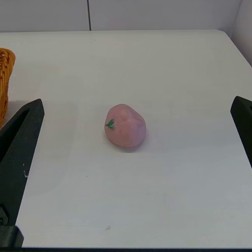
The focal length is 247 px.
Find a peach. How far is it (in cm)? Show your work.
Location: (125, 126)
Opposite edges: (106, 118), (145, 135)
Apparent span = √((145 − 106)² + (135 − 118)²) = 43 px
True span ≈ 5.7 cm
Distance from the camera = focal length × true span ÷ apparent span = 247 × 5.7 ÷ 43 = 32.7 cm
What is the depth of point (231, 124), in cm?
36.7
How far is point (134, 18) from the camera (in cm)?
64.3
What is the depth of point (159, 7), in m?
0.622
